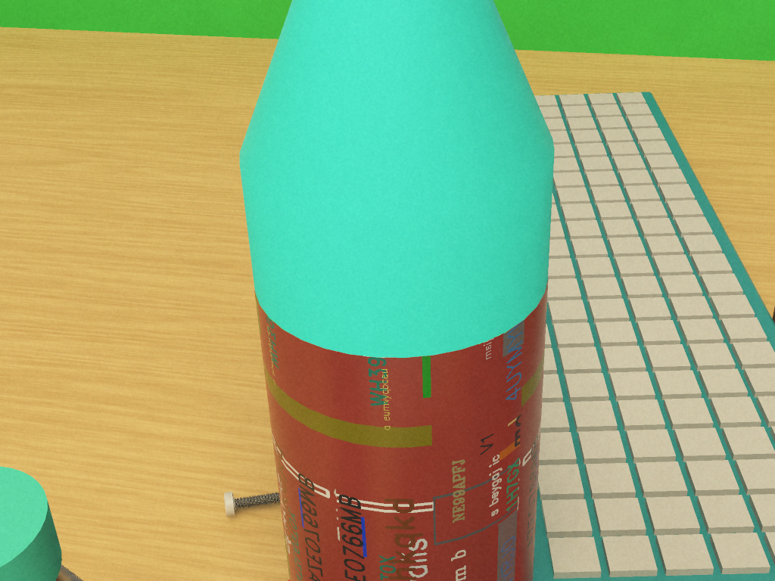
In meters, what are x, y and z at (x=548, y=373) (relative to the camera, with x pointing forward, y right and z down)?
(0.465, 0.069, 0.036)

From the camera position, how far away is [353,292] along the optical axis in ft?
0.796

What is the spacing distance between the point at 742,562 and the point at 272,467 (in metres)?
0.187

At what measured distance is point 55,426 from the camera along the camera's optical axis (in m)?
0.475

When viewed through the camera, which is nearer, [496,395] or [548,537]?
[496,395]

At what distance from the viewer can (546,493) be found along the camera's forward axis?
401mm

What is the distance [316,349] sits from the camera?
10.09 inches

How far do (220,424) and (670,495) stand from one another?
0.629ft

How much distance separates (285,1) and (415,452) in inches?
26.22

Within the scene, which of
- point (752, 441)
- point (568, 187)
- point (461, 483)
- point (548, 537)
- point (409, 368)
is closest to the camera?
point (409, 368)

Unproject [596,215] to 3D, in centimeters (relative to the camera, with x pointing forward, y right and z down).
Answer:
(58.3, 11.2, -4.0)

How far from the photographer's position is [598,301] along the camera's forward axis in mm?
508

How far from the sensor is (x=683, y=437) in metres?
0.424

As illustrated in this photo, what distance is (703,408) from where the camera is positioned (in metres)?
0.439

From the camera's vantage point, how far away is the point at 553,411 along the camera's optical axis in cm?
44.1

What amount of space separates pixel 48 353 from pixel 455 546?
300 millimetres

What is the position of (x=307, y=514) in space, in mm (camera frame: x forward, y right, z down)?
(293, -22, 61)

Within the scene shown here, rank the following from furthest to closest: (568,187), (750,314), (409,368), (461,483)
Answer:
(568,187), (750,314), (461,483), (409,368)

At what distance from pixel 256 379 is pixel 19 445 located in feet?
0.349

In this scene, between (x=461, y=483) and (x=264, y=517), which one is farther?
(x=264, y=517)

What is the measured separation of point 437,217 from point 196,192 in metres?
0.449

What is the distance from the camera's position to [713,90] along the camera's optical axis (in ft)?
2.507
